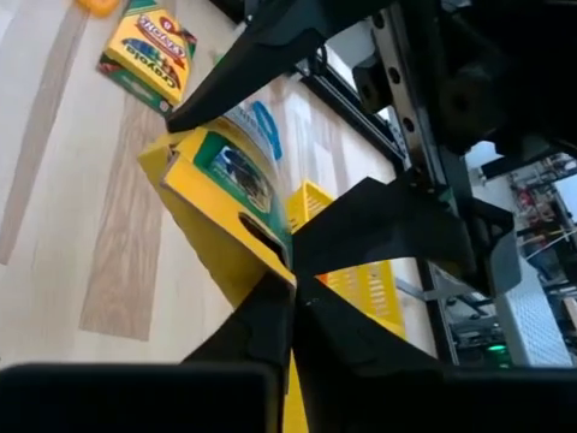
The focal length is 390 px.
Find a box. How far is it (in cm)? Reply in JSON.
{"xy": [146, 60], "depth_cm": 32.7}
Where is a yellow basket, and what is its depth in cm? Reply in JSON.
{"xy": [362, 283], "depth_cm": 43.1}
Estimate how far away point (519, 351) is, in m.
0.32
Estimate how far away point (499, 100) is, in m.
0.12
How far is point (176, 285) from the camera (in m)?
0.28
